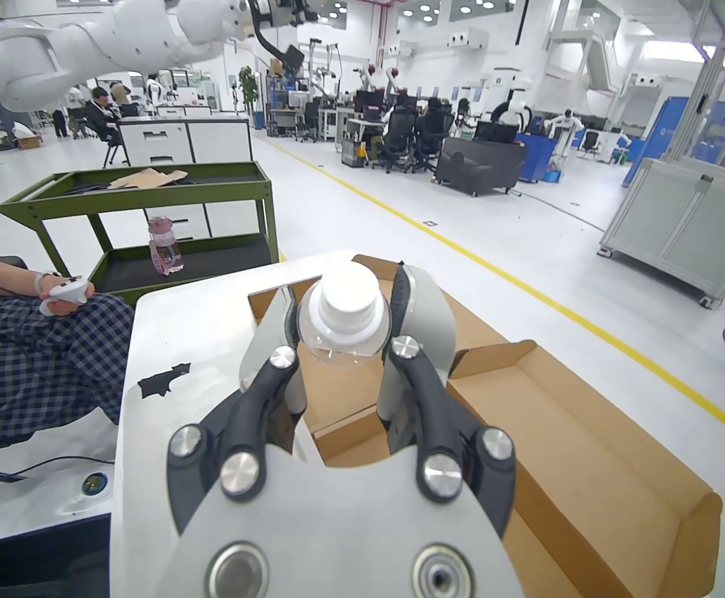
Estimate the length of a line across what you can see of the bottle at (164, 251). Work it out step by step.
Physical span: about 21.5 cm
Edge pixels: (155, 216), (170, 273)
Span in pixels = sqrt((170 - 155)^2 + (273 - 216)^2) = 59 px
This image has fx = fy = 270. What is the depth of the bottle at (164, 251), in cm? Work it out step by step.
Distance = focal length * physical span / span in pixels = 270 * 21.5 / 59 = 98.4 cm
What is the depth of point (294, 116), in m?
5.46
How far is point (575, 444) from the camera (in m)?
0.36
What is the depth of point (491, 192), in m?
3.50
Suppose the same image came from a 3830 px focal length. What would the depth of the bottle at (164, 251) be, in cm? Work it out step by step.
Distance = focal length * physical span / span in pixels = 3830 * 21.5 / 59 = 1395.7 cm
